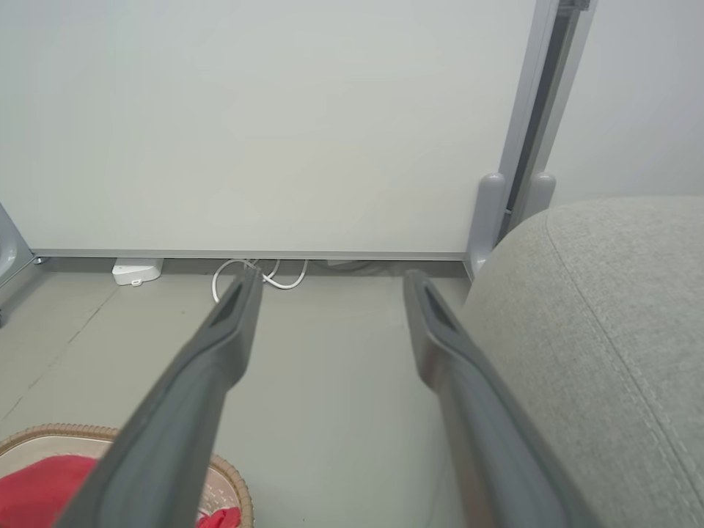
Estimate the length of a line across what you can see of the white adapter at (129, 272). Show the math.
Real span ~ 10.0 cm
Edges: (112, 272), (160, 272)
Apparent span = 160 - 112 = 48 px
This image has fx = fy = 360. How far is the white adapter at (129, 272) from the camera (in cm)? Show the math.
Distance = focal length * real span / apparent span = 360 * 10.0 / 48 = 75.0 cm
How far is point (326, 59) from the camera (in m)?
0.504
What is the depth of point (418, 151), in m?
0.575
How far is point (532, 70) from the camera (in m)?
0.493
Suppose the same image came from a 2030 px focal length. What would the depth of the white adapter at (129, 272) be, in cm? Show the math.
Distance = focal length * real span / apparent span = 2030 * 10.0 / 48 = 422.9 cm
